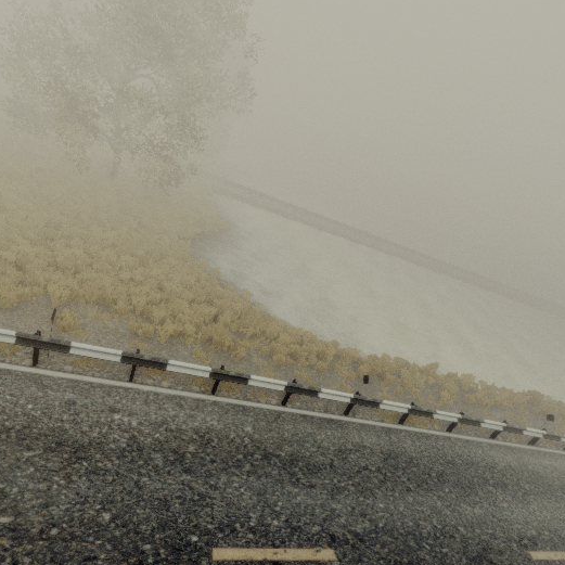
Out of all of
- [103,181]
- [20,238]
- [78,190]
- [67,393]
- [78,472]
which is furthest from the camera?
[103,181]

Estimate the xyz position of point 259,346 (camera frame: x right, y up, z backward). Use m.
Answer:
(-0.80, -2.22, -11.78)

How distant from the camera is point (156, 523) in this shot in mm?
5184

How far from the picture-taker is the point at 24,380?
266 inches

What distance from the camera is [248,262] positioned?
66.3 feet

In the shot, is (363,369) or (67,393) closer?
(67,393)

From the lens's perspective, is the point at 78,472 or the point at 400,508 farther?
the point at 400,508

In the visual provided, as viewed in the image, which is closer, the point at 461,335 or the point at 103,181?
the point at 103,181

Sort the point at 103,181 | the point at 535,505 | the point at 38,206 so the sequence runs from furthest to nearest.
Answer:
the point at 103,181 > the point at 38,206 > the point at 535,505

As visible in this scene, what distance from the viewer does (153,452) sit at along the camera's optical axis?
248 inches

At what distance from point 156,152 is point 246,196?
1631 cm

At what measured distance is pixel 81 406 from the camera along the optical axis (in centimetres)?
668

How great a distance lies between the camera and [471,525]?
770 centimetres

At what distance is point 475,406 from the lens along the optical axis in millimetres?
13999

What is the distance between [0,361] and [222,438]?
196 inches

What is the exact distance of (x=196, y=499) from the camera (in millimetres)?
5788

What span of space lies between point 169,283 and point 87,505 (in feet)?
26.5

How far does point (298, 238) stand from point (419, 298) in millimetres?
11849

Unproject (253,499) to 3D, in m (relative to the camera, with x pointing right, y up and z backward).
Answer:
(-0.55, -4.07, -6.20)

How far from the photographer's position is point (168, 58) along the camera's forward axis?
16966 millimetres

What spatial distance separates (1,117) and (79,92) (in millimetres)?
16097
